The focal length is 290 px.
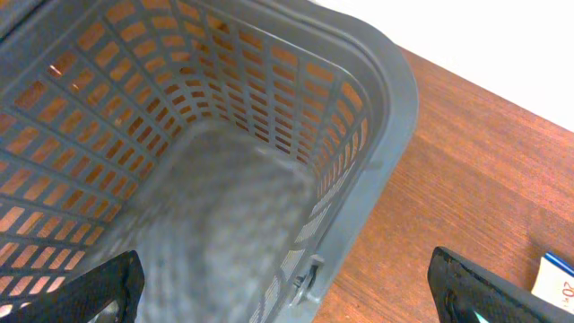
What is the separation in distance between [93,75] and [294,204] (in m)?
0.282

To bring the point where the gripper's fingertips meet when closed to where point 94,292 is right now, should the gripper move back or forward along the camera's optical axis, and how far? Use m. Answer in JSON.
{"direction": "back", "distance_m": 0.020}

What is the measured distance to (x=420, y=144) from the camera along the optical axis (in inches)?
18.76

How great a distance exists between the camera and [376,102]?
0.197m

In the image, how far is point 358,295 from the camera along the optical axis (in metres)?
0.402

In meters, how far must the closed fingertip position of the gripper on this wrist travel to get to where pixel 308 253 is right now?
0.067

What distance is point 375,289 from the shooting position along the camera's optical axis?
0.404 metres

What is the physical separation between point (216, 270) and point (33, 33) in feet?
1.025

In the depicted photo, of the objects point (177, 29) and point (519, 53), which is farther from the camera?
point (519, 53)

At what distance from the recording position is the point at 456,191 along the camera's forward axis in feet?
1.468

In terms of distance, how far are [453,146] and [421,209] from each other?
0.123 meters

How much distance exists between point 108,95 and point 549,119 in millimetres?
651

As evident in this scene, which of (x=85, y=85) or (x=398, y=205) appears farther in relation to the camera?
(x=398, y=205)

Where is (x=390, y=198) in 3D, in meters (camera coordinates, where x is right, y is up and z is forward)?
(0.157, -0.056, 0.447)

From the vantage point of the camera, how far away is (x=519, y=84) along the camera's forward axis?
0.467 meters

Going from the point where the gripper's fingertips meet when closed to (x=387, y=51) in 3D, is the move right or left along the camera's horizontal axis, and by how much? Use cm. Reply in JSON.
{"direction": "right", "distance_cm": 6.8}

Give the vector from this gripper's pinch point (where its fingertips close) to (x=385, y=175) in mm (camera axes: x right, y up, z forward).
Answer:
(57, 26, 72)

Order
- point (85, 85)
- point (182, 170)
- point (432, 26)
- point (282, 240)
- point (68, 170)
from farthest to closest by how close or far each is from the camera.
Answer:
point (432, 26) > point (182, 170) > point (282, 240) > point (68, 170) > point (85, 85)

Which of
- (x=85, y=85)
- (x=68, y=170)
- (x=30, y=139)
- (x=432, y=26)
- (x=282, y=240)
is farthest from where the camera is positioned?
(x=432, y=26)

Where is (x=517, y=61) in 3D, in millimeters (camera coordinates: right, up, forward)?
(351, 154, 440)

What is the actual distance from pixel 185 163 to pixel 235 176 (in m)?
0.079

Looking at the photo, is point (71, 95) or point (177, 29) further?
point (177, 29)

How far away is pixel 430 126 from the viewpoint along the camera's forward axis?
48.7cm

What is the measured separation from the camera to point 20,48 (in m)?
0.221

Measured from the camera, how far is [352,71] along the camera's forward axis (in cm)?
21.2

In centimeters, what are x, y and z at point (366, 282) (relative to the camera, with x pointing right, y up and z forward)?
(11.0, -16.8, 40.8)

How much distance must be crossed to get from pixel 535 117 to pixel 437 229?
26.8cm
